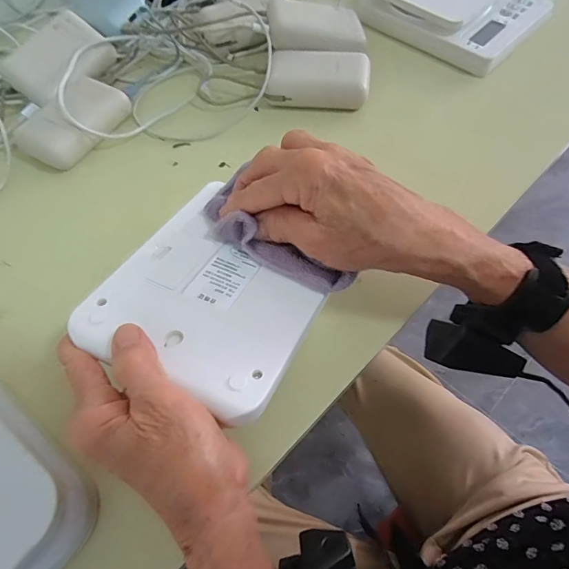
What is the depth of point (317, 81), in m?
0.389
